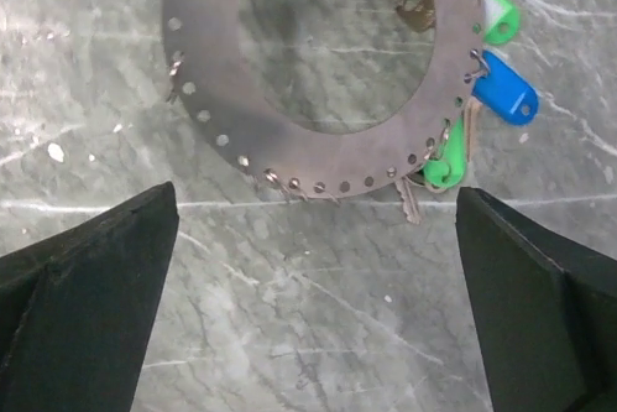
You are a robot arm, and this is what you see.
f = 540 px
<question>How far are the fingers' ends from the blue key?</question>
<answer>5.8 inches</answer>
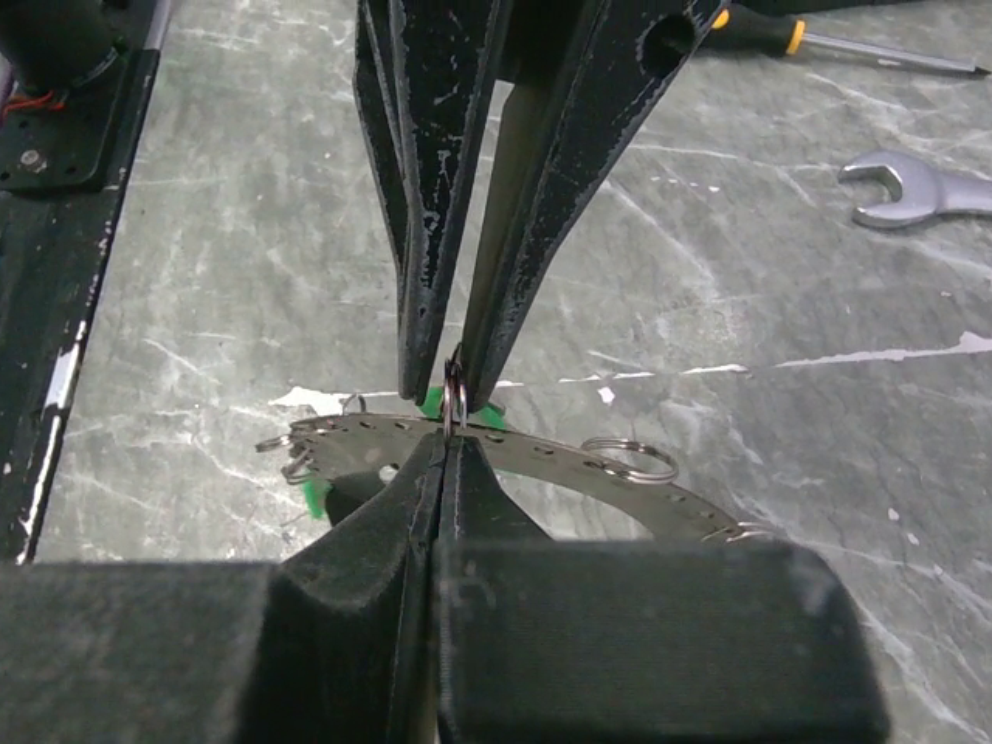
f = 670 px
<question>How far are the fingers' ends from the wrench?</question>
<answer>11.7 inches</answer>
